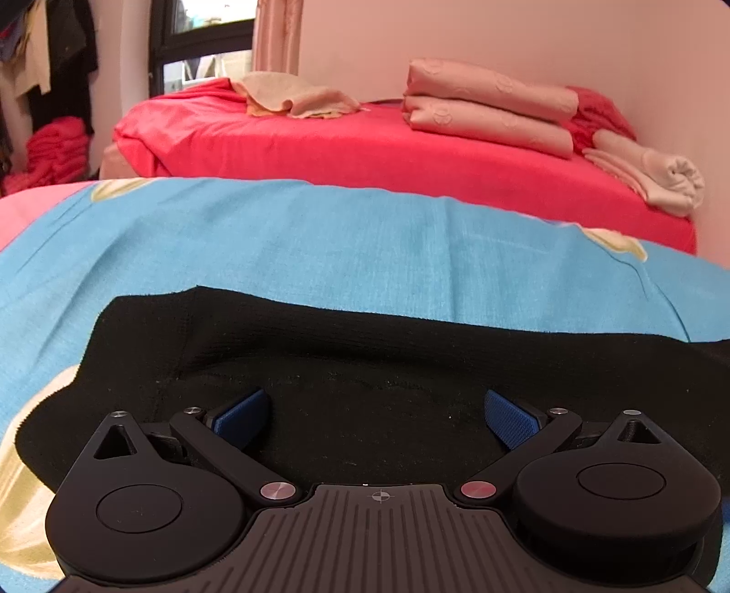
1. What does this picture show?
A black piece of fabric lies on a blue cloth in front of your gripper, with a red-covered surface holding folded textiles behind it.
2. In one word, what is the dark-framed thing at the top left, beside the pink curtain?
Window
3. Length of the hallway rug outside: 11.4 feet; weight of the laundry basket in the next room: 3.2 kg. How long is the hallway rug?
The hallway rug is 11.4 feet long.
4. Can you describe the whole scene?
Your dark gripper is at the bottom of the view, with its blue-tipped fingers by a black cloth on a light blue fabric that has some pale yellowish patterns. Behind it is a surface covered in bright red, with folded pinkish-beige textiles and a crumpled beige cloth on top. Clothes hang at the far left, near a window, and the walls are pale pink.
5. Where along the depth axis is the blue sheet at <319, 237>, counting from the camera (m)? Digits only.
0.250
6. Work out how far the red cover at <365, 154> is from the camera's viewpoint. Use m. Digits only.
0.673
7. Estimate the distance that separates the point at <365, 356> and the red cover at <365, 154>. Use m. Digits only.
0.618
